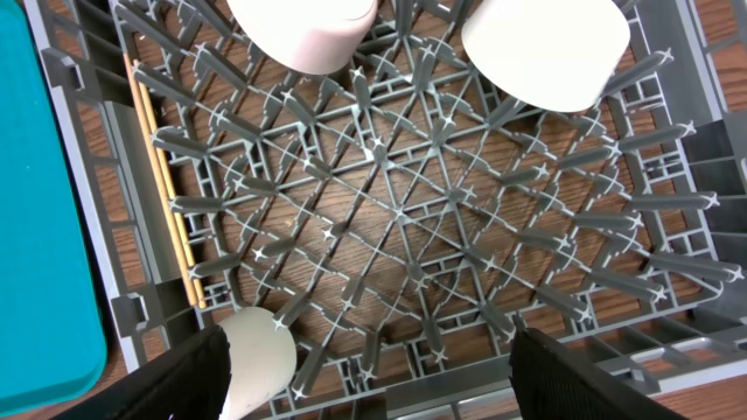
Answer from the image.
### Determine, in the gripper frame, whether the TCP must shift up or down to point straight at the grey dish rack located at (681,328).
down

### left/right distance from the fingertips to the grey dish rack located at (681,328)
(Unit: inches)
right: 10.2

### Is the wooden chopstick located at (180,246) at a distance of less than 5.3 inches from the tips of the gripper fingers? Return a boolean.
False

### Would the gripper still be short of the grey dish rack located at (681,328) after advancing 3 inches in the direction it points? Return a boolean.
True

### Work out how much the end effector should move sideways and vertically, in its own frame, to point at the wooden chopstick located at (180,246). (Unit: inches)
left: 6.8 and down: 4.0

